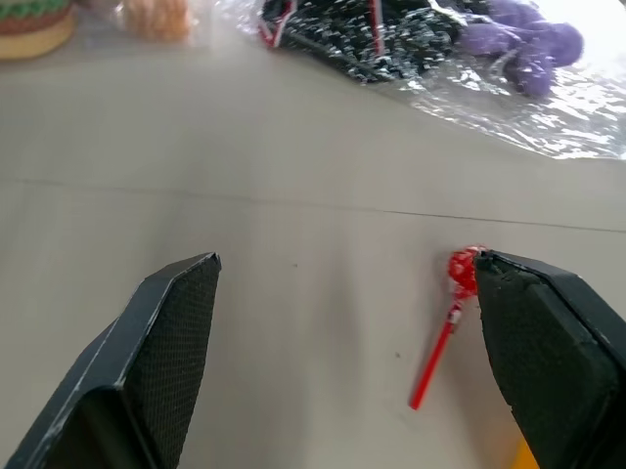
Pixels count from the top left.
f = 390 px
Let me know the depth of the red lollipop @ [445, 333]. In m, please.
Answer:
0.175 metres
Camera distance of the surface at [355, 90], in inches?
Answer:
10.8 inches
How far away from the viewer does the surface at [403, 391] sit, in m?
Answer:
0.157 metres
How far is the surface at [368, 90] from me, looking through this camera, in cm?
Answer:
27.5 centimetres
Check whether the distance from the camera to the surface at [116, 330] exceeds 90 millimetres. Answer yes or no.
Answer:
no
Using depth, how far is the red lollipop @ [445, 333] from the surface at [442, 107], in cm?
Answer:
16.7 centimetres
